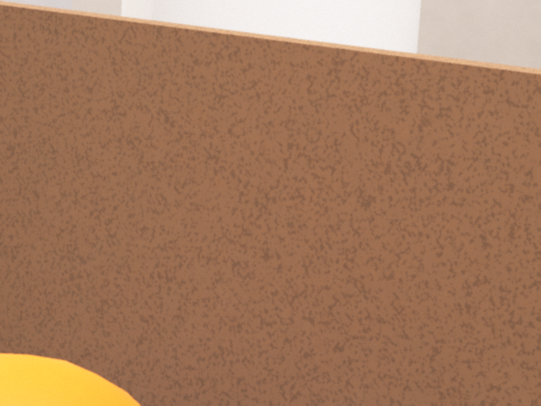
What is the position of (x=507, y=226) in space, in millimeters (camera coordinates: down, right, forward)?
(4, 43, 278)

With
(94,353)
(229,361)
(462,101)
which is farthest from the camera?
(94,353)

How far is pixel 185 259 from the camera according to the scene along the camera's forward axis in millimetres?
334

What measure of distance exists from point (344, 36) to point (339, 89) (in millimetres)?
122

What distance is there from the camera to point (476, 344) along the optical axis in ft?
0.935

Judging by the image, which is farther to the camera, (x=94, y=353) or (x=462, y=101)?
(x=94, y=353)

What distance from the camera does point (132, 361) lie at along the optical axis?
34.8 cm

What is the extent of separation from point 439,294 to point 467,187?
22mm

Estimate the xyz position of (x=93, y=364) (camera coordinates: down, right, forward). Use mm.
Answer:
(37, -41, 357)

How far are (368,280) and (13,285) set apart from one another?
110mm

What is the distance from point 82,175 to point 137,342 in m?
0.041

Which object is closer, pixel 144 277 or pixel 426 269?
pixel 426 269

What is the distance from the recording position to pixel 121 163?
0.345m

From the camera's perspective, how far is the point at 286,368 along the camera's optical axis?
1.040 feet

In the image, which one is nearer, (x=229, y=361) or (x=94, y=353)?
(x=229, y=361)

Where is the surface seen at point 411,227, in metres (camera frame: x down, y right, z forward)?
(0.005, 0.027, 0.293)

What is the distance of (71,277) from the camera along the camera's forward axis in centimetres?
36.0

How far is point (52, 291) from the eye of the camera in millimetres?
365

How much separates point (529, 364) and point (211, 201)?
0.082m

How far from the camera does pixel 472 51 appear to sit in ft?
11.715

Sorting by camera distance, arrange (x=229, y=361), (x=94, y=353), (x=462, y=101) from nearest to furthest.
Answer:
(x=462, y=101) < (x=229, y=361) < (x=94, y=353)

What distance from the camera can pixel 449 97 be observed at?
0.284m
